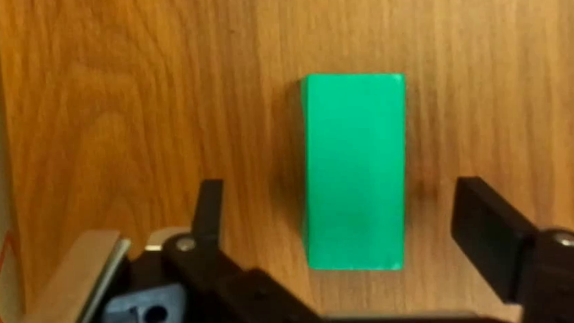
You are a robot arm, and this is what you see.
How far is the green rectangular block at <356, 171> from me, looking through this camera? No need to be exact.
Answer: 16 centimetres.
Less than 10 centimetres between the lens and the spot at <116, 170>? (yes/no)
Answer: No.
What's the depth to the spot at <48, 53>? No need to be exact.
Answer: 19 centimetres.
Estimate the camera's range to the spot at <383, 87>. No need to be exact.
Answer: 16 centimetres.
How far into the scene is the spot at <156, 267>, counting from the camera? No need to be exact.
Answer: 12 centimetres.
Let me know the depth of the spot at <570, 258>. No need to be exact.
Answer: 12 centimetres.
